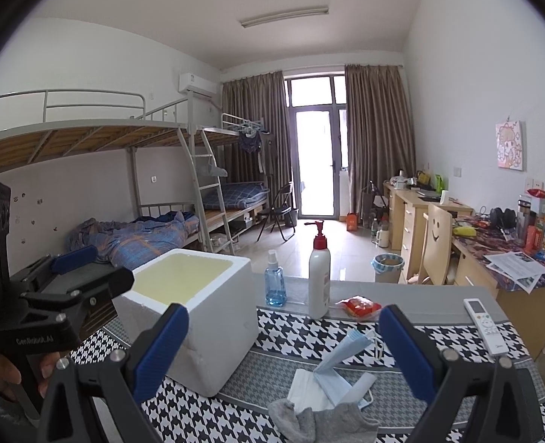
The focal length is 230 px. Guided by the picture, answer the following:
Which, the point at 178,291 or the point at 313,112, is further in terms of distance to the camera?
the point at 313,112

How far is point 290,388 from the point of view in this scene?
27.2 centimetres

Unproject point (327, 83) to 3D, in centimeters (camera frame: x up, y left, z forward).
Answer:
(249.2, -94.3, 352.9)

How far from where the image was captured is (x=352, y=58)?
3.106 meters

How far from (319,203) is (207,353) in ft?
13.137

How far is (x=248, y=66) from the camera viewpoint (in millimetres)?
3731

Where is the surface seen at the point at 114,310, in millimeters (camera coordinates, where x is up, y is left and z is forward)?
(-686, 1297, 1453)

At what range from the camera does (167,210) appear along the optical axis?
2753 millimetres

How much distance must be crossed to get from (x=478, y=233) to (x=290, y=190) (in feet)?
8.249

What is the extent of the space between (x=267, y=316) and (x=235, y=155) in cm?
404.3

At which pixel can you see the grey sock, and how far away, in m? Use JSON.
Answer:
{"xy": [322, 427], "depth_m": 0.188}

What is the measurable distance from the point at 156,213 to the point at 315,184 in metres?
2.685

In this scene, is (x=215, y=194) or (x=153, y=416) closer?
(x=153, y=416)

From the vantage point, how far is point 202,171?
2288mm

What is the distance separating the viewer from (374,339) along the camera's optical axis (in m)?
0.353

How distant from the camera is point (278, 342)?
0.382 m

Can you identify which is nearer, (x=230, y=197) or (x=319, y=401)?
(x=319, y=401)

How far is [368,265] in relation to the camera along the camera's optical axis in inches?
88.57
